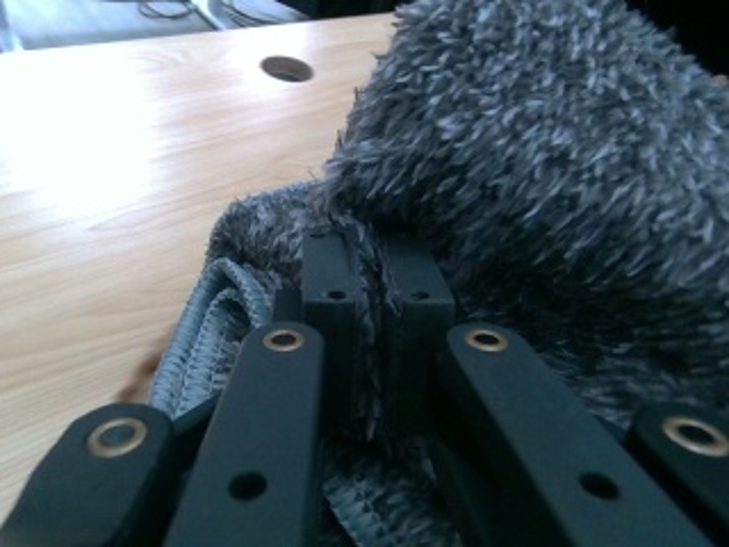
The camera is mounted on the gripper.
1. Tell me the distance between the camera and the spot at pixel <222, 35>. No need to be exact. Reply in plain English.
The depth of the spot at pixel <222, 35> is 46 cm.
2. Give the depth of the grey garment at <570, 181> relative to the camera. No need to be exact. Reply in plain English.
The distance between the lens and the grey garment at <570, 181> is 10 cm.
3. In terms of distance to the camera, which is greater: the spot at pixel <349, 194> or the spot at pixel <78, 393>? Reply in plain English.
Given the spot at pixel <349, 194> and the spot at pixel <78, 393>, the farther one from the lens is the spot at pixel <78, 393>.
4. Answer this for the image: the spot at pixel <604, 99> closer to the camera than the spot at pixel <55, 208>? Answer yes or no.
yes
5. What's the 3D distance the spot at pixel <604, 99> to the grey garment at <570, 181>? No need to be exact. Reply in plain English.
As the crow flies, the spot at pixel <604, 99> to the grey garment at <570, 181> is 2 cm.
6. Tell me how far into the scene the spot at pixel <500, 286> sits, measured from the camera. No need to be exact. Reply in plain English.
The spot at pixel <500, 286> has a depth from the camera of 11 cm.
